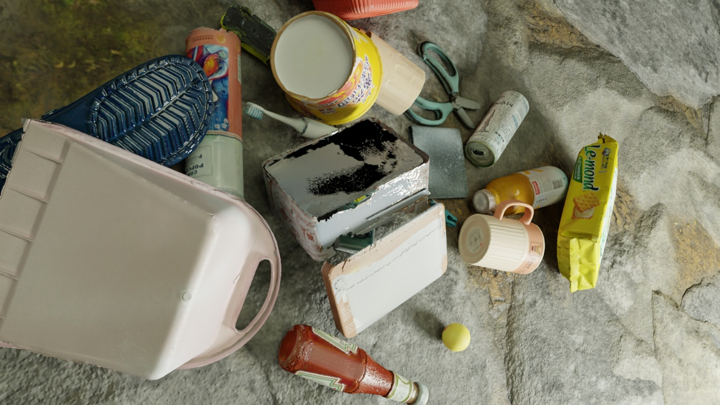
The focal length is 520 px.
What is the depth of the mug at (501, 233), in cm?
80.1
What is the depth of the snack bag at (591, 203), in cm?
89.6
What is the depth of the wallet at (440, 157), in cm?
82.6
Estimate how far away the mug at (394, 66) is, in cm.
78.3
